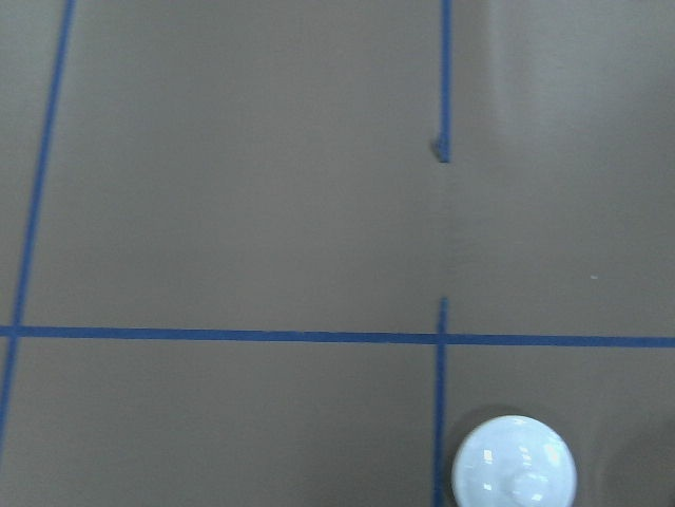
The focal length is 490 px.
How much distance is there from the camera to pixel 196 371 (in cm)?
45.2

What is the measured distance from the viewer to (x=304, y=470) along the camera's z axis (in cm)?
43.8

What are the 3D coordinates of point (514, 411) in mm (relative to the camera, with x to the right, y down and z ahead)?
(162, 142, 450)

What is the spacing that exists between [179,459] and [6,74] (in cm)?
41.8

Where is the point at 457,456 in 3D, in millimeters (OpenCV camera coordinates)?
(106, 177, 434)

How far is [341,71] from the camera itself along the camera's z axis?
1.652 ft

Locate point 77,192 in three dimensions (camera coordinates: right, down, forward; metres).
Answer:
(-0.253, -0.062, 0.477)

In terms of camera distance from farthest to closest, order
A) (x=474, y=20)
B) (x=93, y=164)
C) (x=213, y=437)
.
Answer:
(x=474, y=20), (x=93, y=164), (x=213, y=437)

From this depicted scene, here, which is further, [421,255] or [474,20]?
[474,20]

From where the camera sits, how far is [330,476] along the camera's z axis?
0.44 m

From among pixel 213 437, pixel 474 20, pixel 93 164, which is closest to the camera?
pixel 213 437

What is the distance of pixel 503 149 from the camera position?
1.617 ft

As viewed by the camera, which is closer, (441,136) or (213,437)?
(213,437)

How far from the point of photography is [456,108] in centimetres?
49.9

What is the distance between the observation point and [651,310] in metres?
0.47

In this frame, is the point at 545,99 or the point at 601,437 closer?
the point at 601,437

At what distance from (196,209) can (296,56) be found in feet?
0.62

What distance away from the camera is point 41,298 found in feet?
1.51

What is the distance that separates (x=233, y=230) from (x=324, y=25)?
0.23 metres

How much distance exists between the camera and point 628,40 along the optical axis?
51.7 cm

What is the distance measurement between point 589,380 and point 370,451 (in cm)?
21.3

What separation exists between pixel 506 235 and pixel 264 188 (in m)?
0.24

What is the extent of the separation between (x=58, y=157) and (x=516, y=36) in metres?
0.48
